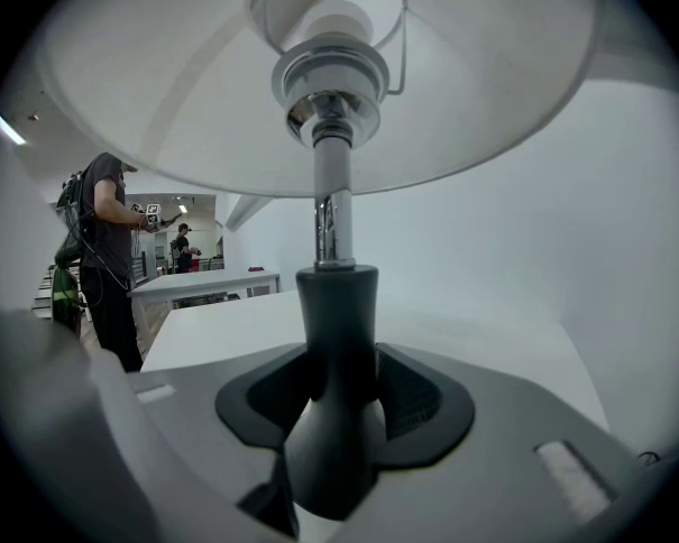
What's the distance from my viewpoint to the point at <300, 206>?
87.5 centimetres
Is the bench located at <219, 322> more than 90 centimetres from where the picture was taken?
no
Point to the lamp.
<332, 227>
